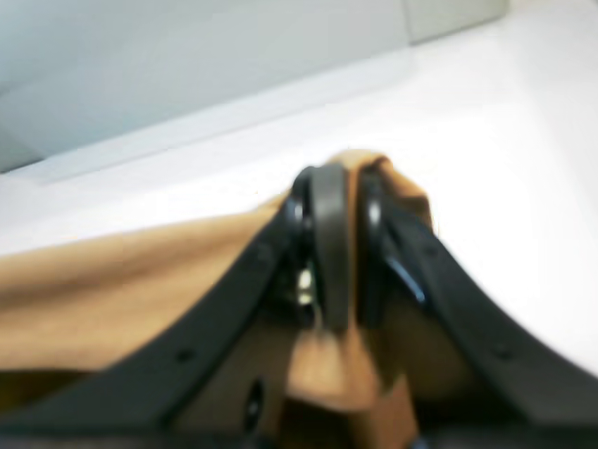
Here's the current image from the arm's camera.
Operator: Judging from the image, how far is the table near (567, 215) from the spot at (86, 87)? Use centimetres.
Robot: 57.1 centimeters
